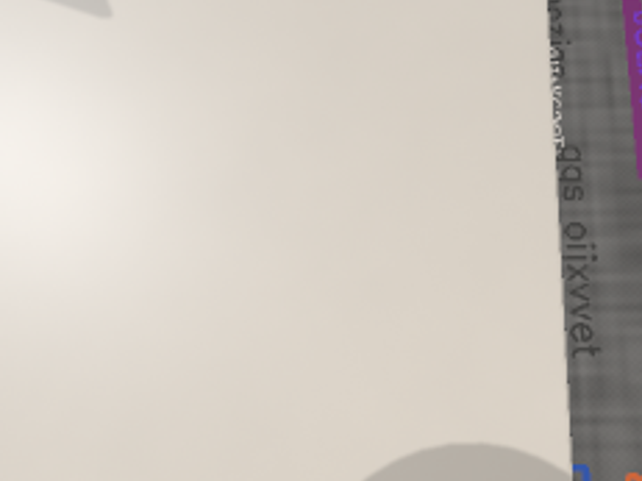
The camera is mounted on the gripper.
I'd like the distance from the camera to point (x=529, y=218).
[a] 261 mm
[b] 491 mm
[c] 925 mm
a
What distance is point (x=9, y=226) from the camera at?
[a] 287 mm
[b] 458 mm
a
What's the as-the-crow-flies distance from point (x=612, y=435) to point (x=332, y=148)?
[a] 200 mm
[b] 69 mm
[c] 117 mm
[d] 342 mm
c
